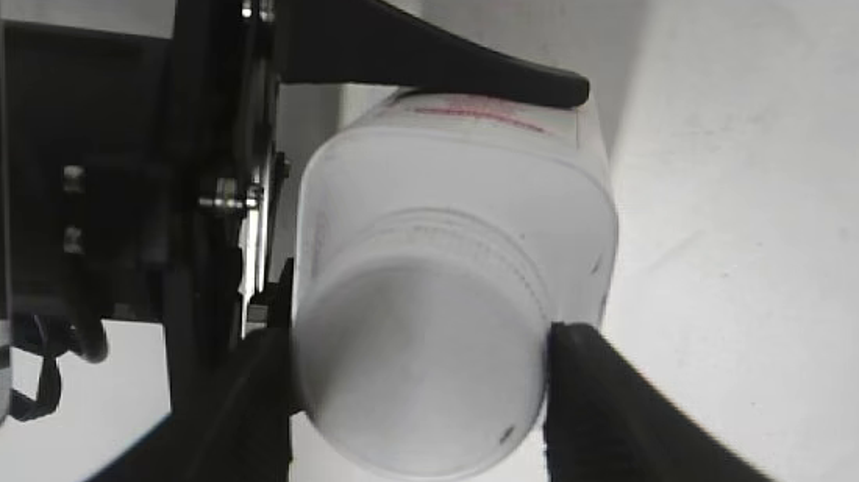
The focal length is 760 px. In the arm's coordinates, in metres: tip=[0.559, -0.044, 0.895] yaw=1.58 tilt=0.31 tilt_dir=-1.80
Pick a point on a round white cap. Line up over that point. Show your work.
Round white cap: at (417, 362)
Spot straight below the gripper: (420, 384)
Gap right in the picture ≈ 0.000 m
Gap up in the picture ≈ 0.006 m
Picture right, in the arm's axes = (cos(yaw), sin(yaw)) = (cos(1.58), sin(1.58)) = (-0.009, 1.000)
Picture up, in the arm's axes = (-sin(yaw), cos(yaw)) = (-1.000, -0.009)
Move = gap right × picture right + gap up × picture up = 0.000 × (-0.009, 1.000) + 0.006 × (-1.000, -0.009) = (-0.006, 0.000) m
Goal = tip + move = (0.559, -0.044) + (-0.006, 0.000) = (0.553, -0.044) m
Length of the move = √((-0.006)² + 0.000²) = 0.006 m
Lined up before moving (within 0.02 m)? 0.006 < 0.02, so yes
